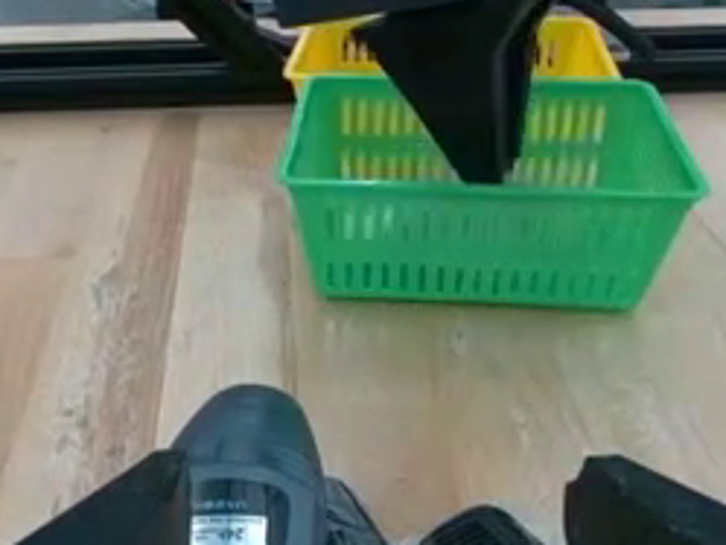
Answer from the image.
**Question:** What distance separates pixel [669, 164] from the camera?
**Answer:** About 36.9 cm.

**Question:** Of pixel [263, 298] and pixel [240, 537], is the latter farther from the camera? (yes/no)
**Answer:** No.

**Question:** quick q: pixel [435, 362] under 44 cm from the cam? (yes/no)
**Answer:** Yes.

**Question:** Say which is more distant from the camera: pixel [666, 517] or pixel [441, 255].
**Answer:** The farther one is pixel [441, 255].

